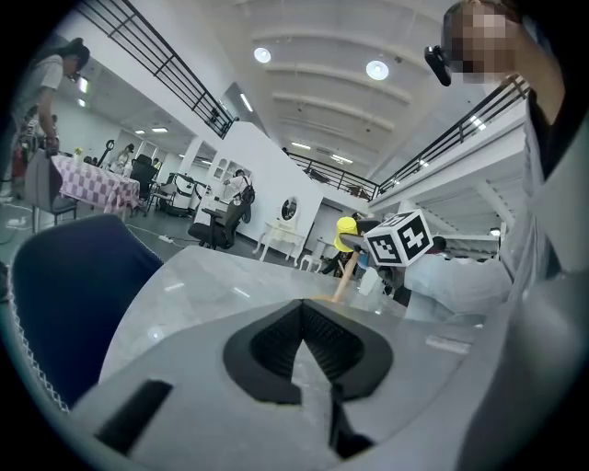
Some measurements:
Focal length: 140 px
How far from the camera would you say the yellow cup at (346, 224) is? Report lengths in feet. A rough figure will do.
1 ft
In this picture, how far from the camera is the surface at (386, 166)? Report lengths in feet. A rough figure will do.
18 ft
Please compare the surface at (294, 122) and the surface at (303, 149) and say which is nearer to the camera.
the surface at (294, 122)
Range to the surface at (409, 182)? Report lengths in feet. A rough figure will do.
8 ft
